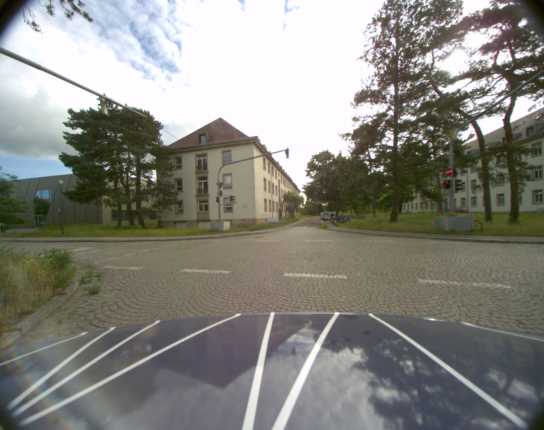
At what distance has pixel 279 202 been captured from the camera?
43.9m

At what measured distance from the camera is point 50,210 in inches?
1447

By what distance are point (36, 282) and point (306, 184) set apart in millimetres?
33340

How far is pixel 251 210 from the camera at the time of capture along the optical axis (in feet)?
89.0

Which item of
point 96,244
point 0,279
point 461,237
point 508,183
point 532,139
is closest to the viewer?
point 0,279

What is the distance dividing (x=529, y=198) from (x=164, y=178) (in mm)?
56686

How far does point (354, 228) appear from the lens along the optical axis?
1791 cm

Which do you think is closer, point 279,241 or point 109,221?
point 279,241

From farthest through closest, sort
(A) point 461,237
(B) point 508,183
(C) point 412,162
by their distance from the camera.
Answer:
(C) point 412,162 → (B) point 508,183 → (A) point 461,237

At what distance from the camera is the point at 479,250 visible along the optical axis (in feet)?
26.0

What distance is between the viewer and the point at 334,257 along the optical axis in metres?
7.21

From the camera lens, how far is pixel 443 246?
9217 mm

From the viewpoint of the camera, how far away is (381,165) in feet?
55.5

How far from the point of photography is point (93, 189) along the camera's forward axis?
20845 millimetres

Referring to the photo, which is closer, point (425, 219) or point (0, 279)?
point (0, 279)

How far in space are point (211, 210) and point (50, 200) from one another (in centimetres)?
3444

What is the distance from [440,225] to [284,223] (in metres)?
19.6

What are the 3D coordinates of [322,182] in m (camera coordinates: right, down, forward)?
(8.36, -5.77, 32.05)

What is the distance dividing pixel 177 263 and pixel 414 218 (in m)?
26.0

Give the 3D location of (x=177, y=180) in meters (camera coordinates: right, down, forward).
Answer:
(-15.13, -5.78, 30.15)

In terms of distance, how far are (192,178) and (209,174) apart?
115 inches

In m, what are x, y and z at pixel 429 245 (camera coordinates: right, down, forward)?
(7.75, 1.40, 9.48)

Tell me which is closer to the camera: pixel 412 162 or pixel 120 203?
pixel 412 162
